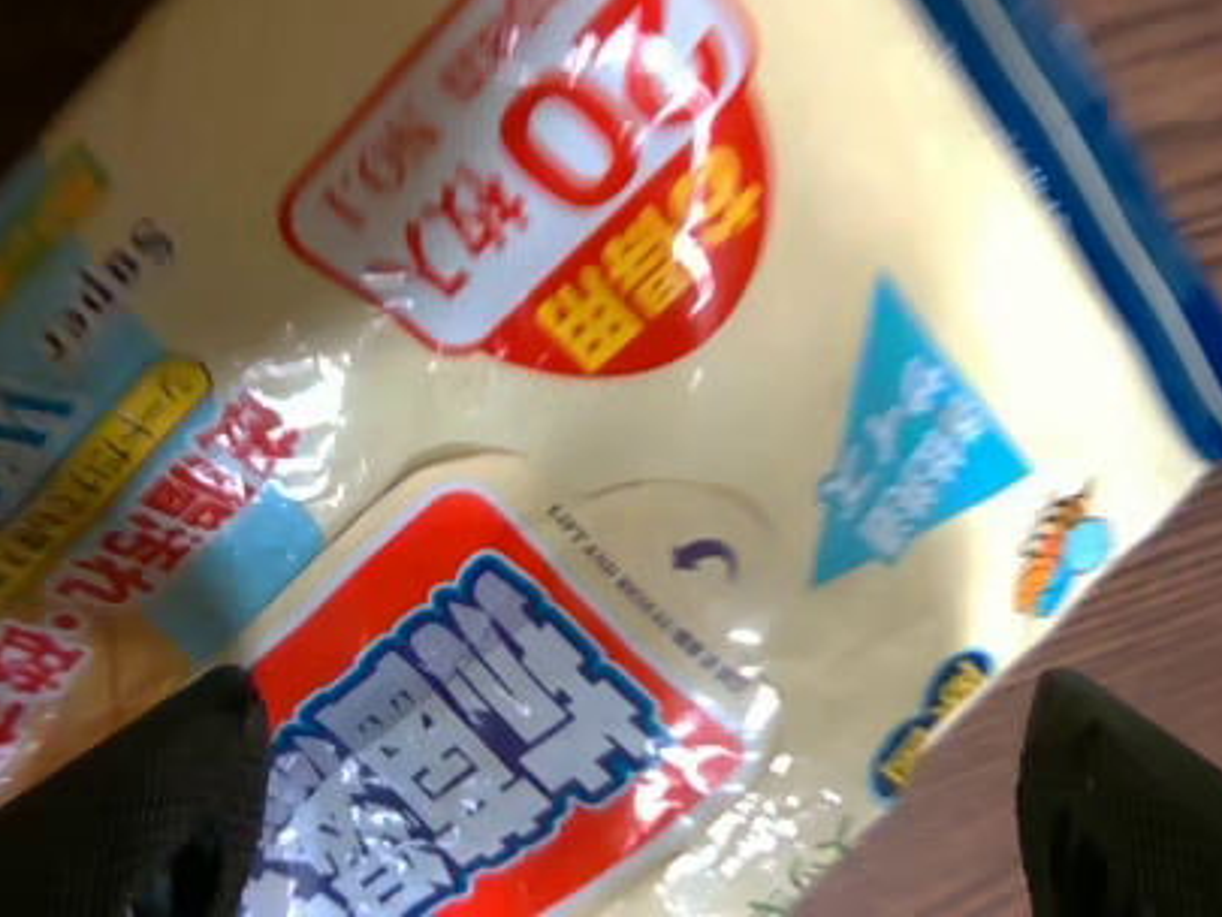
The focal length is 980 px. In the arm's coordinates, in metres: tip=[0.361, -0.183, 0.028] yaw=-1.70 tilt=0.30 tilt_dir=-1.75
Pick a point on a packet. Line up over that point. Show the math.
Packet: at (559, 357)
Going straight down, the gripper lands at: (564, 584)
Gap right in the picture ≈ 0.000 m
Gap up in the picture ≈ 0.027 m
Picture right, in the arm's axes = (cos(yaw), sin(yaw)) = (cos(-1.70), sin(-1.70)) = (-0.129, -0.992)
Picture up, in the arm's axes = (-sin(yaw), cos(yaw)) = (0.992, -0.129)
Move = gap right · picture right + gap up · picture up = 0.000 · (-0.129, -0.992) + 0.027 · (0.992, -0.129) = (0.027, -0.003) m
Goal = tip + move = (0.361, -0.183) + (0.027, -0.003) = (0.388, -0.186) m
Length of the move = √(0.027² + (-0.003)²) = 0.027 m
Lined up already (within 0.02 m)? 0.027 ≥ 0.02, so no
